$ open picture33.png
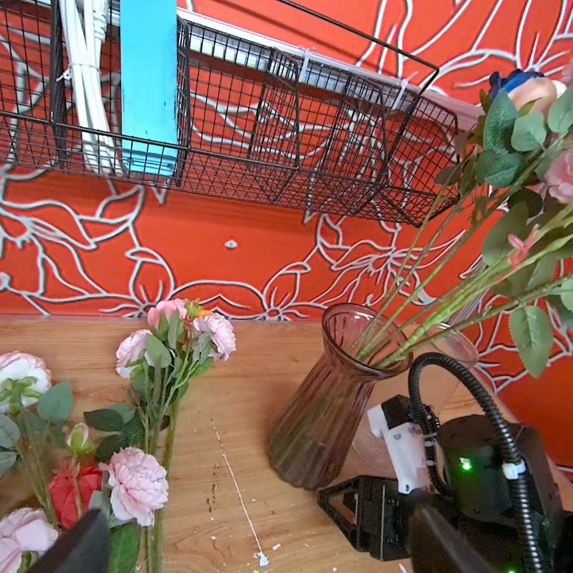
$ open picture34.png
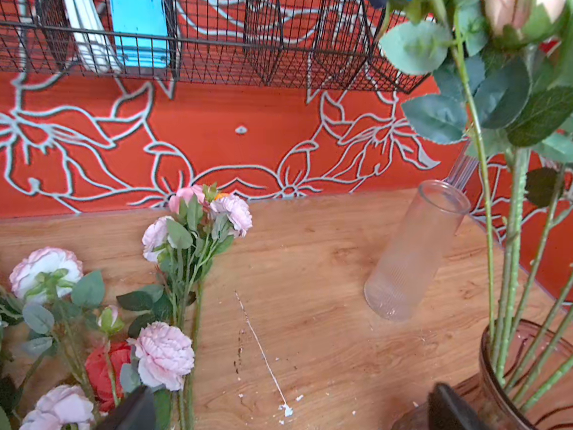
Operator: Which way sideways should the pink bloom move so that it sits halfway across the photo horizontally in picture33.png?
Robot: right
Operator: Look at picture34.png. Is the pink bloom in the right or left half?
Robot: left
